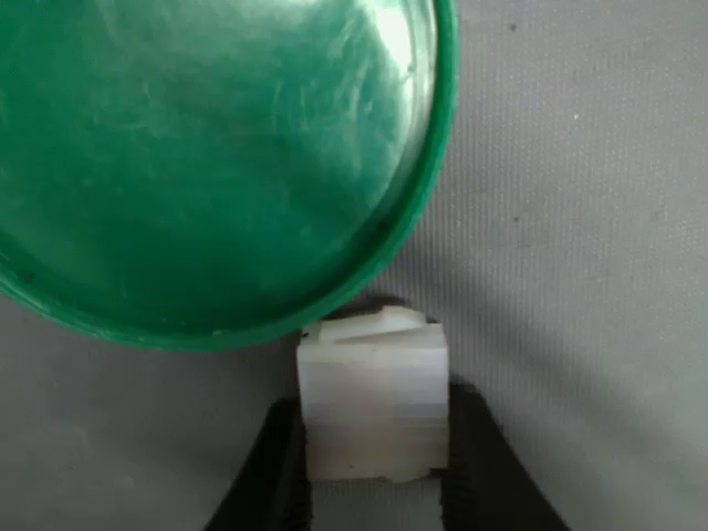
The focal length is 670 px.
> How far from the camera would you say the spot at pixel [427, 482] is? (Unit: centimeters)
~12.9 centimeters.
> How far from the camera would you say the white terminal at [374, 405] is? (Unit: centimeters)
~11.3 centimeters.
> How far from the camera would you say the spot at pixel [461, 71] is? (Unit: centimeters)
~10.7 centimeters.
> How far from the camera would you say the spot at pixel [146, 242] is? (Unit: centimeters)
~11.4 centimeters.
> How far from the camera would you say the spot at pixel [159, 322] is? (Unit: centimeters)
~11.8 centimeters.
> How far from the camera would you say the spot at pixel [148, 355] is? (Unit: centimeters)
~12.4 centimeters.
